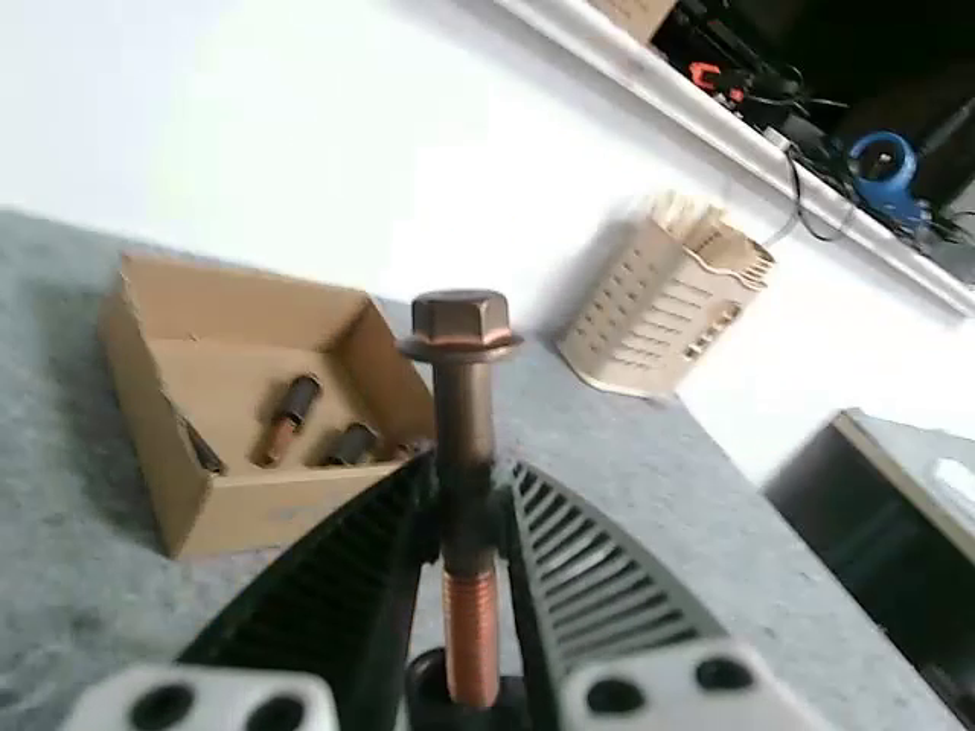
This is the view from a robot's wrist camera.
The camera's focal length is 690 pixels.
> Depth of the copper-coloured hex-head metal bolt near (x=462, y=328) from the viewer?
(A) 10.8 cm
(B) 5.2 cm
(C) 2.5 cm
(A)
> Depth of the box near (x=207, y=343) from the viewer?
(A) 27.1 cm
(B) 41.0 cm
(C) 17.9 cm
(B)
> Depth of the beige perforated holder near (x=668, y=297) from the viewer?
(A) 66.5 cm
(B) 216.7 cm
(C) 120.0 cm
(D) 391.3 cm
(A)
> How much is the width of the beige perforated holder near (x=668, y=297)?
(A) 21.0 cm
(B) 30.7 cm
(A)
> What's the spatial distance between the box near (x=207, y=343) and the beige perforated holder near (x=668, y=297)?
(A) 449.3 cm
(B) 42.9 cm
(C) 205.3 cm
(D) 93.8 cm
(B)
